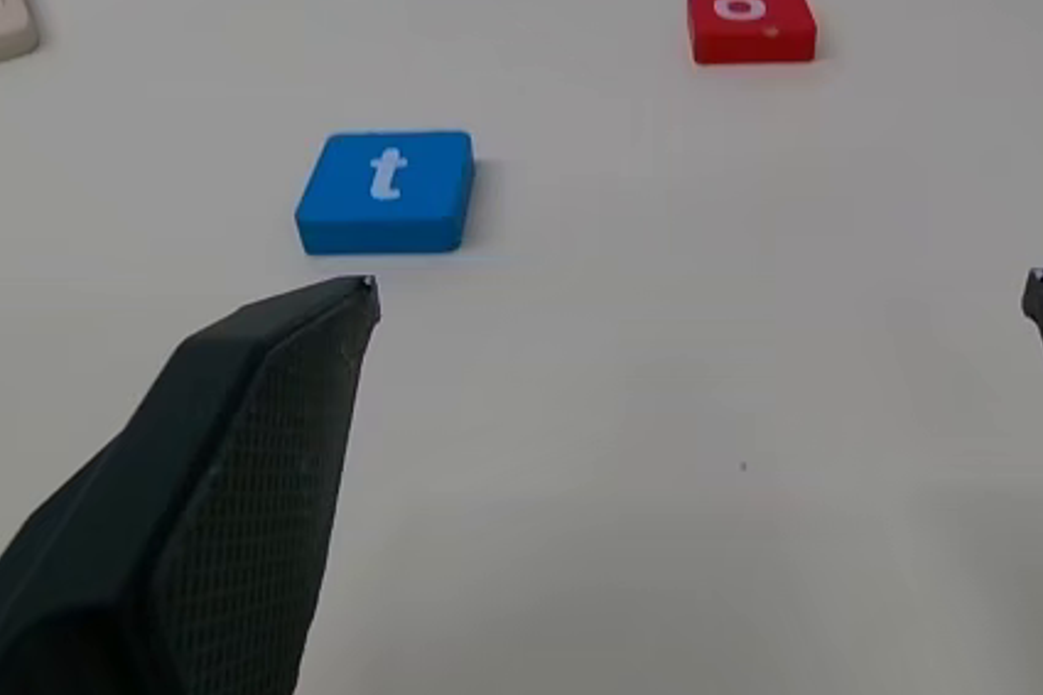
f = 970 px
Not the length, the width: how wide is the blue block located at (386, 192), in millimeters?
That'd be about 31 millimeters.

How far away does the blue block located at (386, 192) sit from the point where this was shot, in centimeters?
18.4 centimeters.

